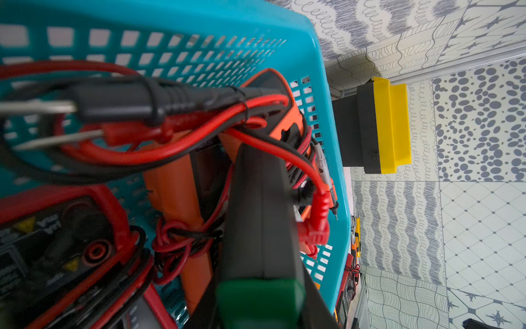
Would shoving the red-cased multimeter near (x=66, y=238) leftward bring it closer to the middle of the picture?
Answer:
no
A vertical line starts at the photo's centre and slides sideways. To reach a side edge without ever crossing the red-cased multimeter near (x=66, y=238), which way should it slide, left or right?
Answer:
right
